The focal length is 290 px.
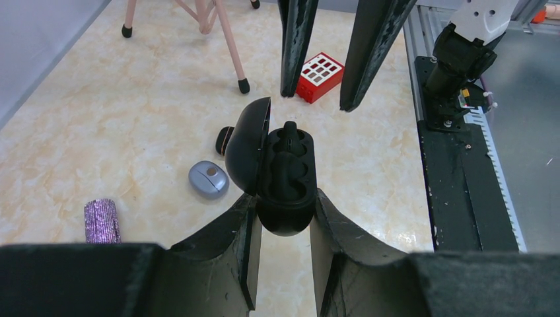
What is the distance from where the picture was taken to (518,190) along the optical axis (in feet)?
1.487

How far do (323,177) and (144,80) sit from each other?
0.390m

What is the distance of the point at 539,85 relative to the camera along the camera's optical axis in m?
0.589

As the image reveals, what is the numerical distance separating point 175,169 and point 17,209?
8.72 inches

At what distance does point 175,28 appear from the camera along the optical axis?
0.638 metres

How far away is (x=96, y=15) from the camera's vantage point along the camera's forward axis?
0.666m

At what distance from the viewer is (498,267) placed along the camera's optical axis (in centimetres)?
3.3

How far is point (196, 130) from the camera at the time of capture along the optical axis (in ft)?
1.610

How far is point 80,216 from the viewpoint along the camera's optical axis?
40.1cm

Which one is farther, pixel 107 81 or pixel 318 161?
pixel 107 81

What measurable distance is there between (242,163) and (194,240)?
3.4 centimetres

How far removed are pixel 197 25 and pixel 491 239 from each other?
2.280 ft

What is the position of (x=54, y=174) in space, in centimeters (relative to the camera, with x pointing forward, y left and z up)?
(43.3, 35.4, -2.5)

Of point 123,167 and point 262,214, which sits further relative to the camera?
point 123,167

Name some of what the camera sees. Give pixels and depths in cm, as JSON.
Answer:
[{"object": "open case", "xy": [287, 178], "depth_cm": 11.2}]

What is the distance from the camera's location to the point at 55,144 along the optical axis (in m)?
0.461

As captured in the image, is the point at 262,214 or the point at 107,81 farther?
the point at 107,81

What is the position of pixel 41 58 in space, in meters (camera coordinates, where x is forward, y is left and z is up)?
(0.564, 0.487, 0.200)
